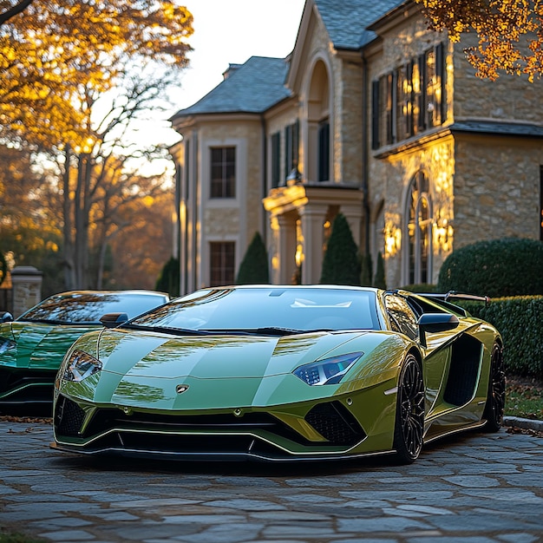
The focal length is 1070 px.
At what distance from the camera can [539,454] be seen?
778cm

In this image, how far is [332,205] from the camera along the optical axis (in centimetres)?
2950

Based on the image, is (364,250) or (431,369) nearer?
(431,369)

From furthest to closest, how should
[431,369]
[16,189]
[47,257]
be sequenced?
[47,257]
[16,189]
[431,369]

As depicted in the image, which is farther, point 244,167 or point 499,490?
point 244,167

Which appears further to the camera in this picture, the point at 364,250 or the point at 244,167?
the point at 244,167

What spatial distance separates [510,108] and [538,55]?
8.12 m

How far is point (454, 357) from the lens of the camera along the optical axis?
8.54 meters

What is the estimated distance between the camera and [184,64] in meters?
31.4

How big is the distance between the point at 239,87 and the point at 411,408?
1385 inches

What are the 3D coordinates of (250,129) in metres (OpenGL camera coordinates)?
(-0.78, 5.18, -39.19)

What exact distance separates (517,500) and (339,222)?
75.3ft

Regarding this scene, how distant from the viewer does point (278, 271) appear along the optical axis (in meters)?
33.5

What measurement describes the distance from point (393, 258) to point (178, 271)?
17594 millimetres

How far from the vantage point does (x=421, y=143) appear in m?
24.2

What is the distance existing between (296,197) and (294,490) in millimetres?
24148

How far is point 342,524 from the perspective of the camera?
474cm

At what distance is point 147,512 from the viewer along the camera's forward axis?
498 centimetres

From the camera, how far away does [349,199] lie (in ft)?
96.3

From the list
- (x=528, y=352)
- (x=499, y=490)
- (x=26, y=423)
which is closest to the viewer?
(x=499, y=490)

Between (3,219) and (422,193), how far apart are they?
30712 mm

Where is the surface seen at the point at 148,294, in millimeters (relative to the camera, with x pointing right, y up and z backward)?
(-1414, -265, -12359)

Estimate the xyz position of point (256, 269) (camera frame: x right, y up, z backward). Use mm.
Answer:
(-514, 73, -36312)
